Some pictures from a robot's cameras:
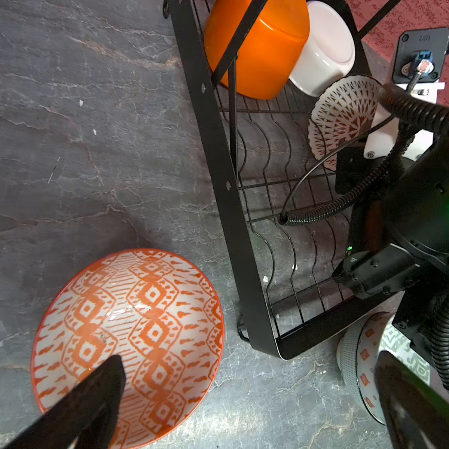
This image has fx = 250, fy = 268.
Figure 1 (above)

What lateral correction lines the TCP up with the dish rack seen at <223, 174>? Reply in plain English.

22mm left or so.

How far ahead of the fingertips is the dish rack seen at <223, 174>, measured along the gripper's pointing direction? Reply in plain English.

About 177mm.

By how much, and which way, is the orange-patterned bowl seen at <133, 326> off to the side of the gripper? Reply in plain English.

About 94mm left.

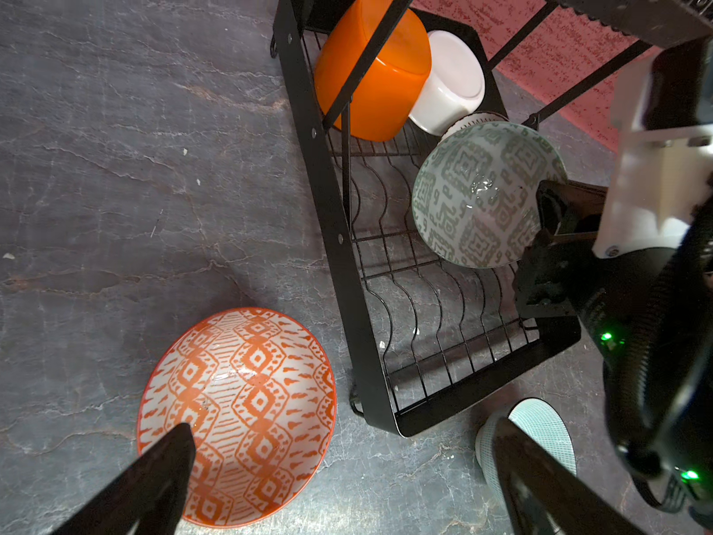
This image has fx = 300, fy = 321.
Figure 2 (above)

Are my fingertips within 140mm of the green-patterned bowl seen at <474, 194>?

nope

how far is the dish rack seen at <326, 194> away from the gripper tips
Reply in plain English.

That's about 207mm.

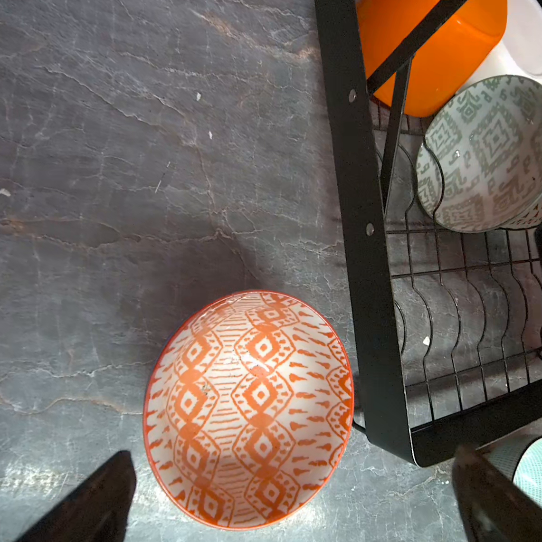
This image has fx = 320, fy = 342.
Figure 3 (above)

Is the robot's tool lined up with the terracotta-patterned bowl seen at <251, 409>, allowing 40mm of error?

nope

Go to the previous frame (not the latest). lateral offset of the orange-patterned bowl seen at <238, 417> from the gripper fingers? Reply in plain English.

My estimate is 76mm left.

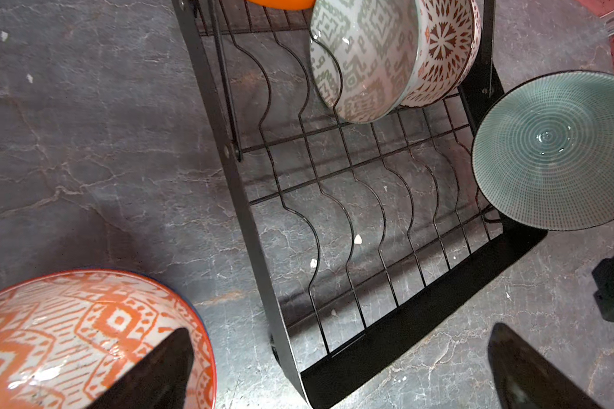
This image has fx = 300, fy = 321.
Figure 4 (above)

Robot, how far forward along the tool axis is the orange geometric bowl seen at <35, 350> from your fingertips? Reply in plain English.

About 39mm along the axis.

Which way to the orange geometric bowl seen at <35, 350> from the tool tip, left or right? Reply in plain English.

Left, that's it.

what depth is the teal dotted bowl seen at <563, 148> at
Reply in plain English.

Close to 233mm.

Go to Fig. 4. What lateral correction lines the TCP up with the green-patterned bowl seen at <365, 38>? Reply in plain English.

Something like 27mm right.

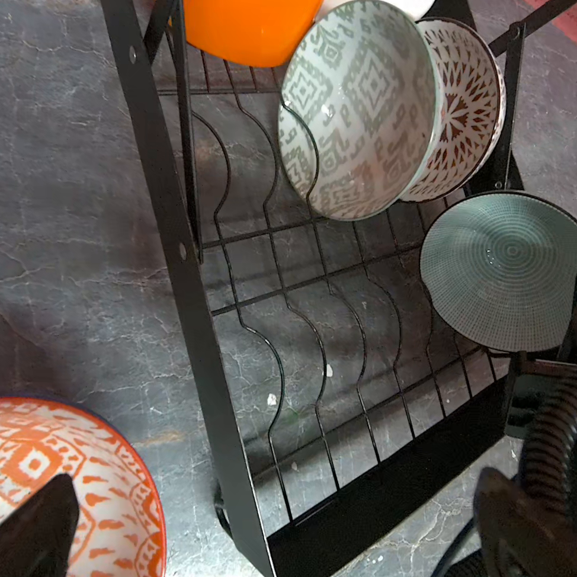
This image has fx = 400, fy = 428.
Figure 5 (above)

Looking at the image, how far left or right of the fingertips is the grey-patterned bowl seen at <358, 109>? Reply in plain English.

From here, 63mm right.

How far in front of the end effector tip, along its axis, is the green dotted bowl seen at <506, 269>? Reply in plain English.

Estimated 191mm.

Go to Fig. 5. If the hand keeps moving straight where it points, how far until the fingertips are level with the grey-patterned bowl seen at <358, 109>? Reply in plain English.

242mm.

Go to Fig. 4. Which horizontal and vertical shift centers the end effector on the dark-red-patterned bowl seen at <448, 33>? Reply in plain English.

Go 98mm right and 73mm up.

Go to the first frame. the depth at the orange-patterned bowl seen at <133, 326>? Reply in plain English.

Somewhere near 209mm.

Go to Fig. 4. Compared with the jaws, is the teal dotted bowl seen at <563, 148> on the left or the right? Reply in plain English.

right

